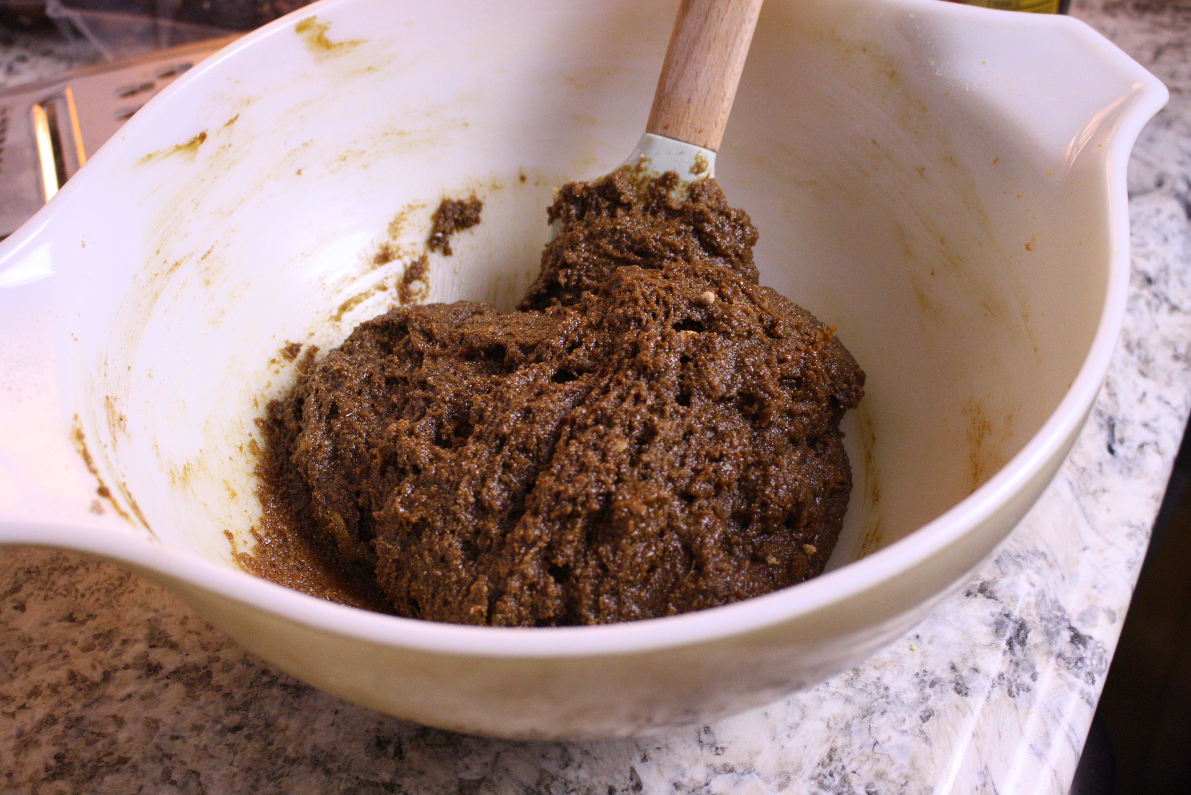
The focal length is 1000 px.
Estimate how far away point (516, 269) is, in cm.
35.2
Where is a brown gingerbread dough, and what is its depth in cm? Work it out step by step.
Location: (581, 427)
Endpoints: (272, 499), (857, 370)
Span in pixels = √((857 - 272)² + (499 - 370)²) = 599 px
Physical span ≈ 15.5 cm
Depth = focal length × physical span / span in pixels = 1000 × 15.5 / 599 = 25.9 cm
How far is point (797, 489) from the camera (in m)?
0.25
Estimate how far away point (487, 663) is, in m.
0.16
